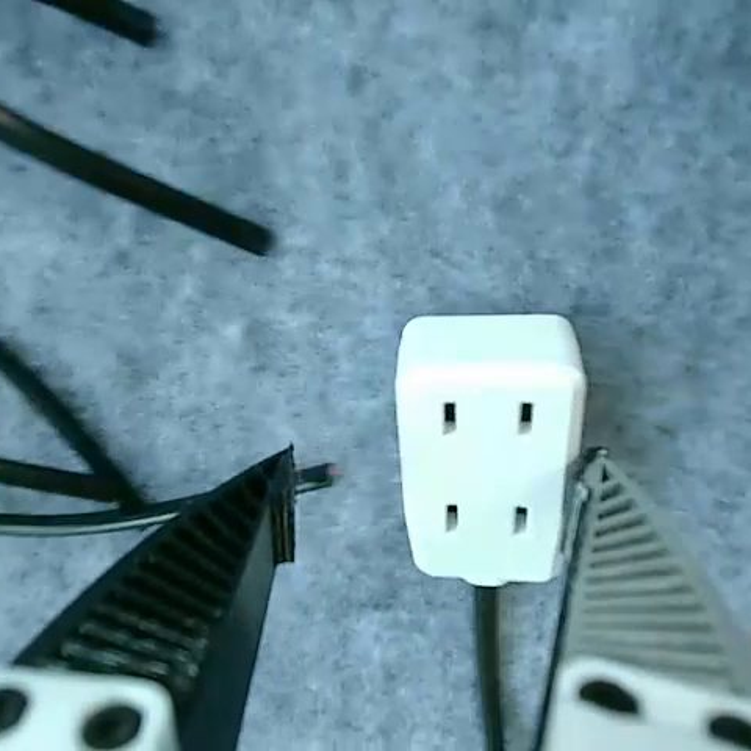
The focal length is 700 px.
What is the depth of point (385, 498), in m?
0.146
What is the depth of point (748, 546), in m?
0.144
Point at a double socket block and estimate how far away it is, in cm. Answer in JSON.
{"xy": [488, 391], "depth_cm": 11.2}
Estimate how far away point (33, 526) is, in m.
0.152
